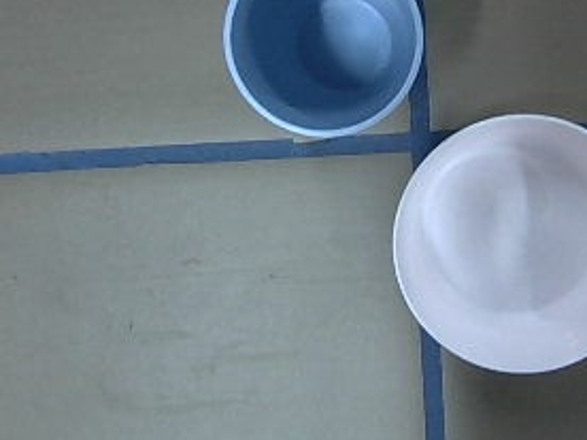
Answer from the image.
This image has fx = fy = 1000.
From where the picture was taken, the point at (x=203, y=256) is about 51.2cm away.
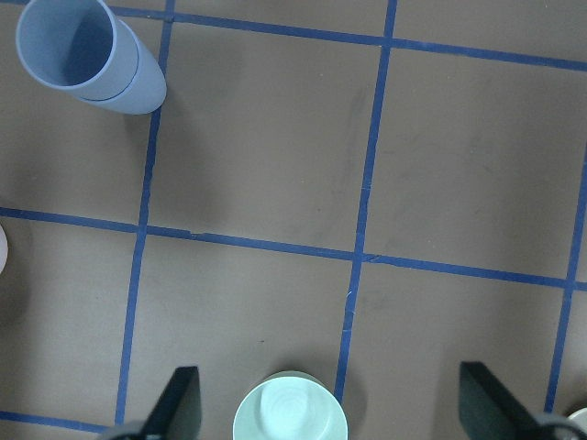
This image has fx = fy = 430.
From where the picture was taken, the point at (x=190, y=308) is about 48.1cm away.
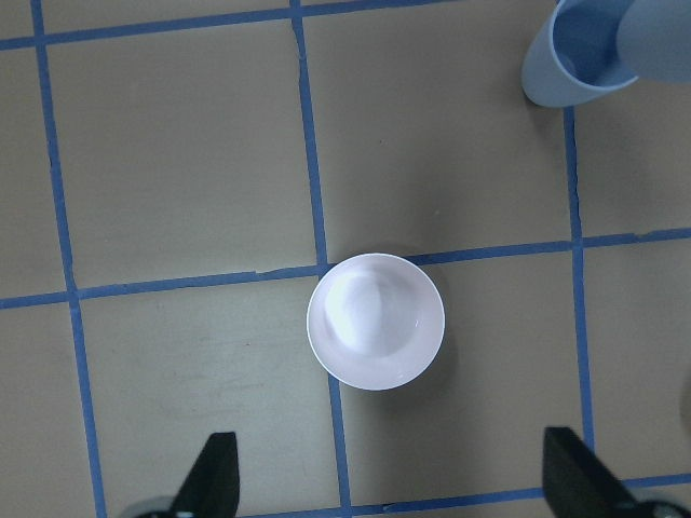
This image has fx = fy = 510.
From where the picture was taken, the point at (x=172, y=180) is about 46.4cm away.
